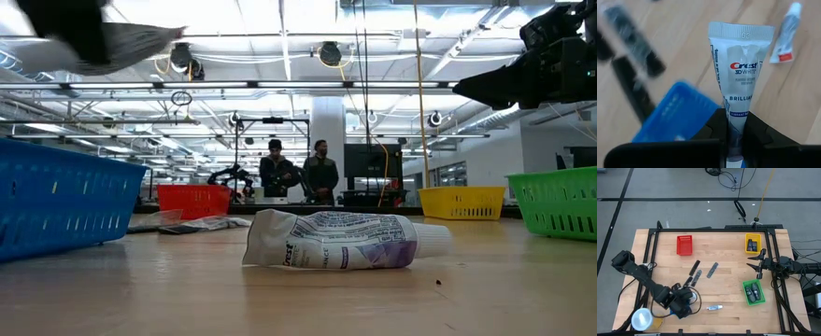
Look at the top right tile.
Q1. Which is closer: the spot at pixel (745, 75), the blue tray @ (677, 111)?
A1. spot at pixel (745, 75)

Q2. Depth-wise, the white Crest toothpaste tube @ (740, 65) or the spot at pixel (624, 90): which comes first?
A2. white Crest toothpaste tube @ (740, 65)

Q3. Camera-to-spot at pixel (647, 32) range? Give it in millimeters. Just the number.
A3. 239

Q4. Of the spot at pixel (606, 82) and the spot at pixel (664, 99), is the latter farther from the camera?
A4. no

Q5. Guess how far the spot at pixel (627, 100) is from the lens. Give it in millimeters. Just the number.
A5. 228

